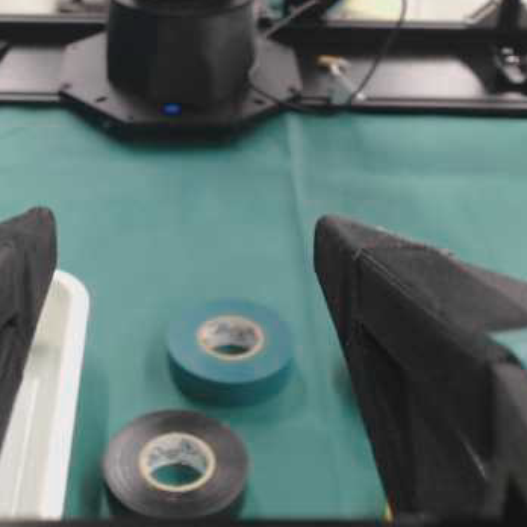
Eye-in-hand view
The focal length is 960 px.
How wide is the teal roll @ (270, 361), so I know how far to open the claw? ~71mm.
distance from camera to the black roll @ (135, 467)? ~472mm.
